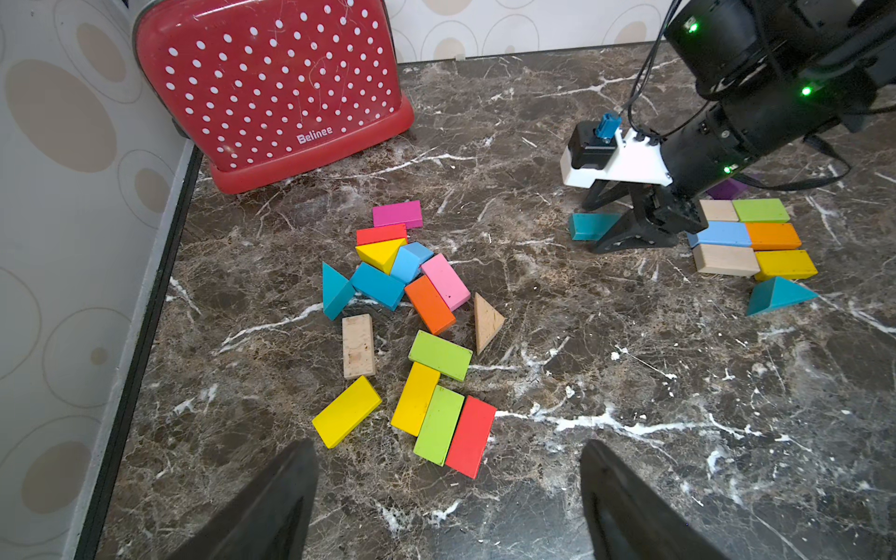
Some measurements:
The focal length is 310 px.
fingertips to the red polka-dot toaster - Left: 18.0 cm / up: 11.7 cm / forward: 32.0 cm
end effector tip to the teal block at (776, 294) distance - 41.5 cm
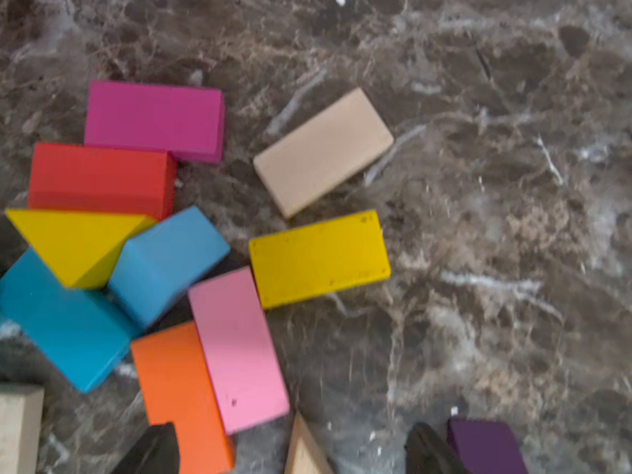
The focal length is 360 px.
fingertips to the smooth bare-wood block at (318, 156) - Right: 1.4 cm / up: 4.5 cm / forward: 10.0 cm
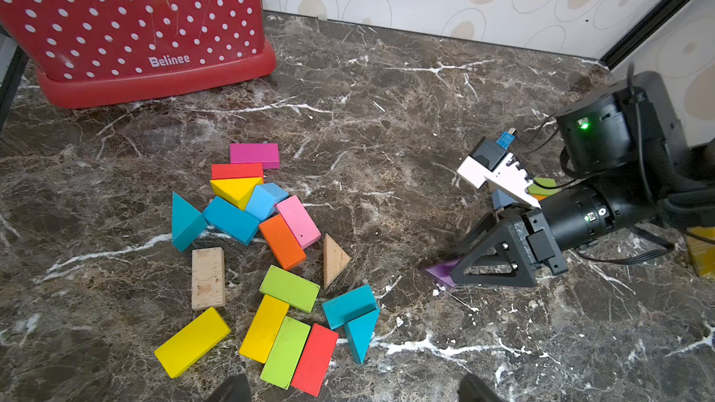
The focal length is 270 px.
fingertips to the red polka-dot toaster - Left: 26.2 cm / up: 12.8 cm / forward: 28.8 cm
